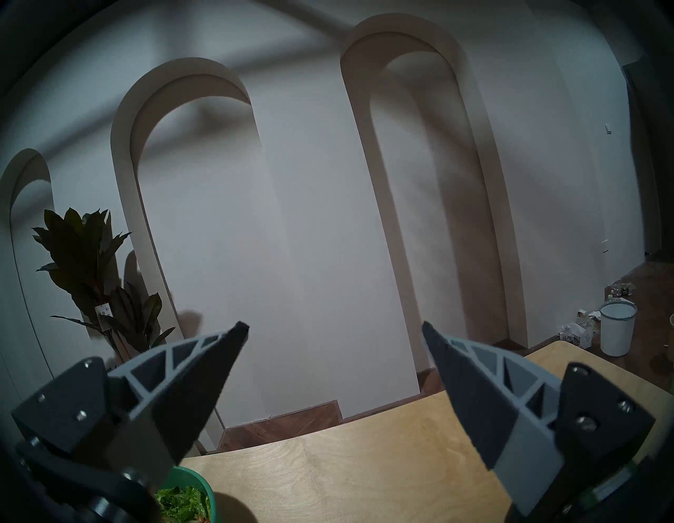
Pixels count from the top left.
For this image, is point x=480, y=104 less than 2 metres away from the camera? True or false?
true
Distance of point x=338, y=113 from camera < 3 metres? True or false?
true
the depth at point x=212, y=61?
1.19 metres
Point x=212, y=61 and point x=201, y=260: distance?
1.10 metres
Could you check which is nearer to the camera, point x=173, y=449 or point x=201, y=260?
point x=173, y=449
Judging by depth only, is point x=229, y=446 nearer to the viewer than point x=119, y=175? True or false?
false
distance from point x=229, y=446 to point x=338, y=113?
2.00 metres
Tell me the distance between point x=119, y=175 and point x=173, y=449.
1.68 metres
